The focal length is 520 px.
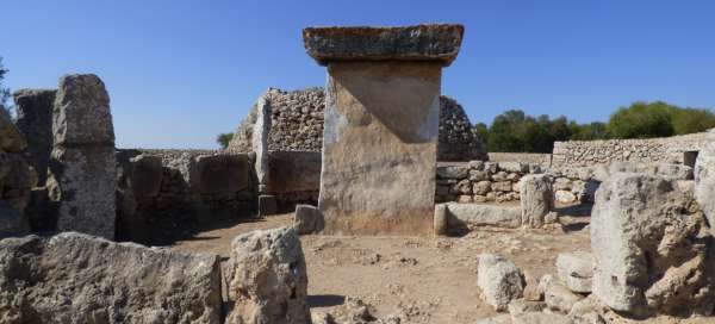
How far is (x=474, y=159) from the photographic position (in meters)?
20.7

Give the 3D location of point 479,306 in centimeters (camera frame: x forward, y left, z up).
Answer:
(437, -104, -123)

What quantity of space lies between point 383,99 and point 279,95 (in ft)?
47.5

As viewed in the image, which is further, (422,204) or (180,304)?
(422,204)

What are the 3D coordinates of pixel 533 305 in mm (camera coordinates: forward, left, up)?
(3896, -1329, -1086)

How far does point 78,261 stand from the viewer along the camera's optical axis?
2691mm

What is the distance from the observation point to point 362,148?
751cm

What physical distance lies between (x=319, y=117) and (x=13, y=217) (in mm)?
16771

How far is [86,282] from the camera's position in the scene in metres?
2.66

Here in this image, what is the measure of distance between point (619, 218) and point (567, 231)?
14.4ft

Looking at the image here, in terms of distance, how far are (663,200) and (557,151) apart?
23644mm

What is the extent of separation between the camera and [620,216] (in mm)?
3254

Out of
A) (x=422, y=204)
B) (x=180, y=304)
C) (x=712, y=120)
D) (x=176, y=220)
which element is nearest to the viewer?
(x=180, y=304)

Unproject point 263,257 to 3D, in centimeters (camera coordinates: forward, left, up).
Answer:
(271, 49, -50)

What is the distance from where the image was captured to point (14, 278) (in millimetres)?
2705

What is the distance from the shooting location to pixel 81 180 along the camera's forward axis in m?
6.61

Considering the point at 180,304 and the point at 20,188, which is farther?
the point at 20,188

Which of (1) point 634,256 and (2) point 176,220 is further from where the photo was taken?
(2) point 176,220

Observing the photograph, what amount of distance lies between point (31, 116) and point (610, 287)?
326 inches

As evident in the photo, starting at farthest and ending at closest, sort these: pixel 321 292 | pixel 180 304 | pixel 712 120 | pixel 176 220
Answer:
pixel 712 120
pixel 176 220
pixel 321 292
pixel 180 304

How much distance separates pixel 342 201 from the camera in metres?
7.51

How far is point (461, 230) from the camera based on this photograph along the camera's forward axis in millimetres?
7484

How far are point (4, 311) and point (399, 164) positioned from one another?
5.41m
